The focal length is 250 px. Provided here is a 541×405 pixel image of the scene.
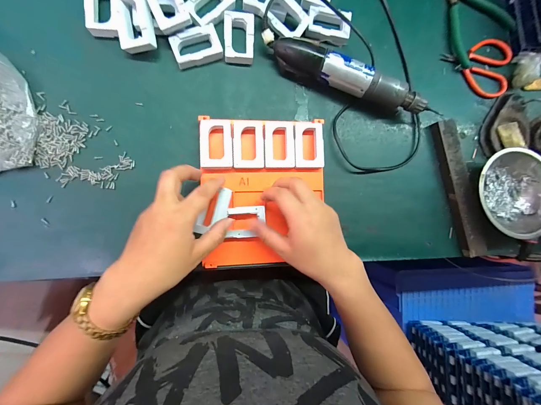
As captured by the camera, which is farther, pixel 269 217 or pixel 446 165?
pixel 446 165

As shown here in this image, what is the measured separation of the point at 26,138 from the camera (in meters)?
0.29

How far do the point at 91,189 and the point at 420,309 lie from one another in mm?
845

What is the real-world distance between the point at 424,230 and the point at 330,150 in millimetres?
189

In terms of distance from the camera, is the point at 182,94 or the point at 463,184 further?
the point at 463,184

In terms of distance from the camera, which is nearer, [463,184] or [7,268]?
[7,268]

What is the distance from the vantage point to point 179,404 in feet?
0.57

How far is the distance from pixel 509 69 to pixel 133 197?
24.12 inches

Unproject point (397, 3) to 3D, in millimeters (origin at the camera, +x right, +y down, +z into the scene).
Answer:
(194, -305, 378)

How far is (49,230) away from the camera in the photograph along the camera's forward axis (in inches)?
11.65

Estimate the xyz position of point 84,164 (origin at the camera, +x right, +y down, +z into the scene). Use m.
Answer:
(-0.229, -0.046, 0.304)

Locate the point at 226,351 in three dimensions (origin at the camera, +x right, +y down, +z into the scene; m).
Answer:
(-0.036, 0.123, 0.203)

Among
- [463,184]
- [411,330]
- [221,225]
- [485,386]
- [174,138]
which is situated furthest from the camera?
[411,330]

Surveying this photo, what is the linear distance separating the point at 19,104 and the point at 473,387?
2.893ft

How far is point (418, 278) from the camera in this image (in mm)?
710

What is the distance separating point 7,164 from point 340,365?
40.7 centimetres

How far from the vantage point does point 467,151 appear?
38.9cm

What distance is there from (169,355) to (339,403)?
13.6 cm

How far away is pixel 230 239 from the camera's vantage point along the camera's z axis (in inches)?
12.20

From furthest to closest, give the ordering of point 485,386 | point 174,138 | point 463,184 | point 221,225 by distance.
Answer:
point 485,386 > point 463,184 > point 174,138 > point 221,225

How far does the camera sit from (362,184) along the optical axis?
0.36 m

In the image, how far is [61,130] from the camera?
0.30 meters

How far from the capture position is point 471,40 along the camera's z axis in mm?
418
